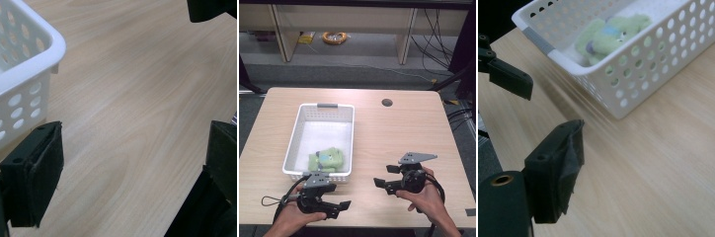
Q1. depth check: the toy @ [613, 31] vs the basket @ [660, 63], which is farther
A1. Probably the toy.

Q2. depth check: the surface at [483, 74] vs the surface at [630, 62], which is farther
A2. Probably the surface at [483, 74].

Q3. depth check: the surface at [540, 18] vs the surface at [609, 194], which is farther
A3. Probably the surface at [540, 18].

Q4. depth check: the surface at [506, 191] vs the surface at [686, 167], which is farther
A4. Probably the surface at [686, 167].

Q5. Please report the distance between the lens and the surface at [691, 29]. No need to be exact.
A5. Maybe 8 inches.

